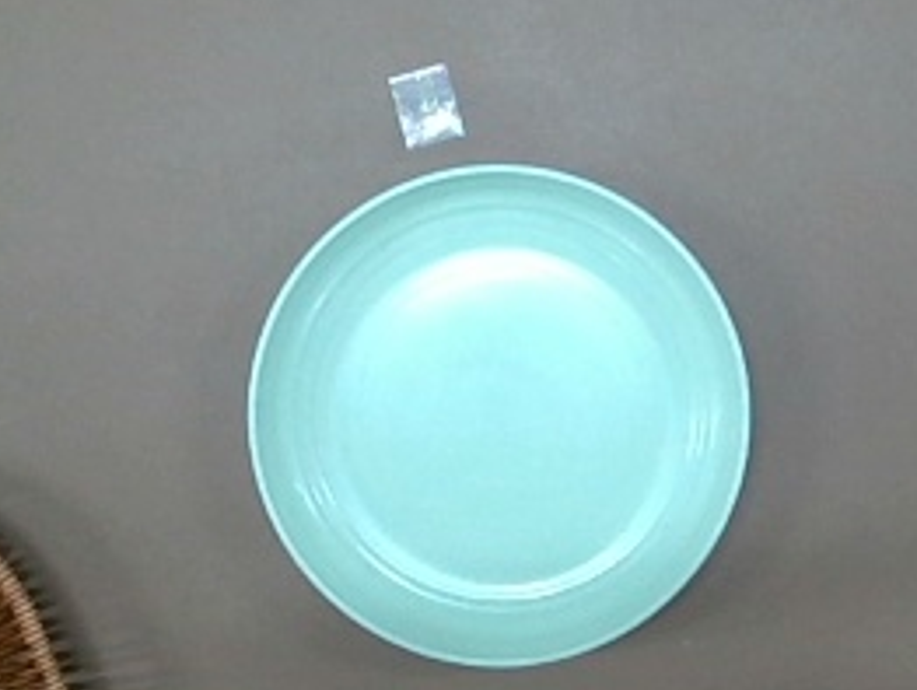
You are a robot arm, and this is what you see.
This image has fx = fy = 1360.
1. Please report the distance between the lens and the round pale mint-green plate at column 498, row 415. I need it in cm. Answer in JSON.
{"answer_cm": 54.7}
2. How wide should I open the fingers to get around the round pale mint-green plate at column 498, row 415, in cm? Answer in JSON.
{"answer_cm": 19.8}
